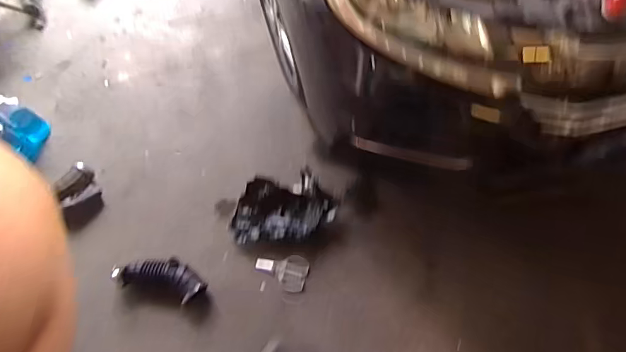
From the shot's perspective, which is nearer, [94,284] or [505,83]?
[505,83]

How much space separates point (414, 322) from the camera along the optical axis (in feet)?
5.12

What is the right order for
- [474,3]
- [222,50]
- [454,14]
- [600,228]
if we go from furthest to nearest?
1. [222,50]
2. [600,228]
3. [454,14]
4. [474,3]

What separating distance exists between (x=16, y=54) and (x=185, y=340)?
1474 mm

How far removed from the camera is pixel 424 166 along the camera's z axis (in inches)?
62.98

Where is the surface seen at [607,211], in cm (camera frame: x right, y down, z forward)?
(99.1, 12.0, 149.3)

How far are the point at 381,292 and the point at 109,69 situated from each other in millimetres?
1517

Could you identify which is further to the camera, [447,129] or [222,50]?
[222,50]

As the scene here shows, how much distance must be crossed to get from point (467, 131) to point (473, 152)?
8.2cm

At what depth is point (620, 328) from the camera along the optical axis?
57.84 inches

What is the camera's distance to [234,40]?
2.03 metres

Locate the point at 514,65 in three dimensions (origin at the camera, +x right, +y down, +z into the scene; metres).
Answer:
(0.467, -0.255, 1.028)

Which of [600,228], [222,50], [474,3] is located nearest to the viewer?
[474,3]

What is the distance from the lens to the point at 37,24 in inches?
81.69

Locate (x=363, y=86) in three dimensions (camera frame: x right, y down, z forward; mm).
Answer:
(145, -259, 1286)

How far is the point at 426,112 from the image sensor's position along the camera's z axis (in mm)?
1598

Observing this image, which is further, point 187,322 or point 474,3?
point 187,322

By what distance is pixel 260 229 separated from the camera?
5.361ft

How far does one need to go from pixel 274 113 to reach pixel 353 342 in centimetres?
93.8

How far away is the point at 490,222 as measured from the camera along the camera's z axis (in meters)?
1.56

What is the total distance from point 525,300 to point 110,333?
145.0 cm

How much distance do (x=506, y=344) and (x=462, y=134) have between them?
0.73 metres

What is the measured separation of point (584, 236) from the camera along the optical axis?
150.9cm
